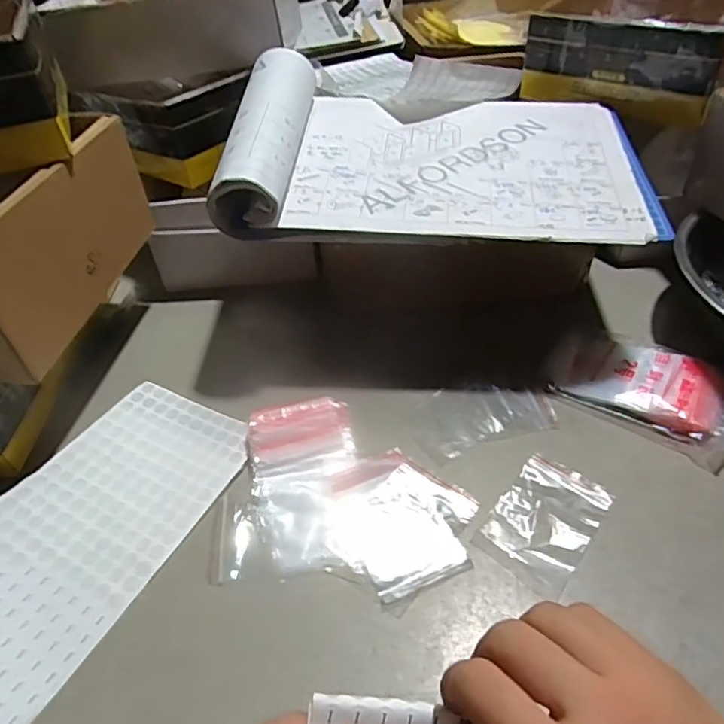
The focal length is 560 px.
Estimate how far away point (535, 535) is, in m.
0.364
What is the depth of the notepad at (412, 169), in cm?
44.8
